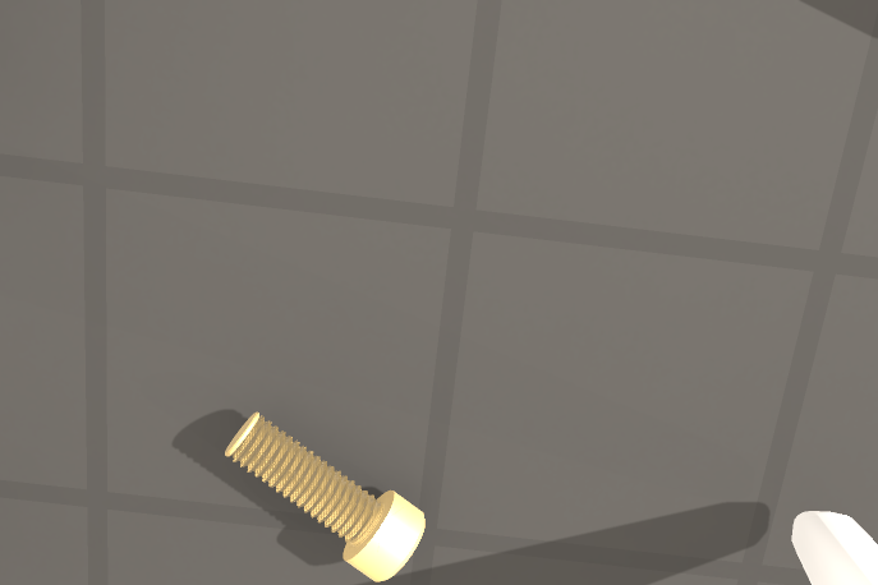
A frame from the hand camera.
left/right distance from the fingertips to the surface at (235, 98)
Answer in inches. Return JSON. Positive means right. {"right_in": -0.6}
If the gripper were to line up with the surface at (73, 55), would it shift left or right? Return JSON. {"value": "left"}
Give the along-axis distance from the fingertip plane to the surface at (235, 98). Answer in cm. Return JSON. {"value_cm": 0.5}
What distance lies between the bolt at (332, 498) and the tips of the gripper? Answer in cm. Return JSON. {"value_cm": 0.8}
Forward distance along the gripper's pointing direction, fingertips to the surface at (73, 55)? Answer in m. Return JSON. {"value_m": 0.005}
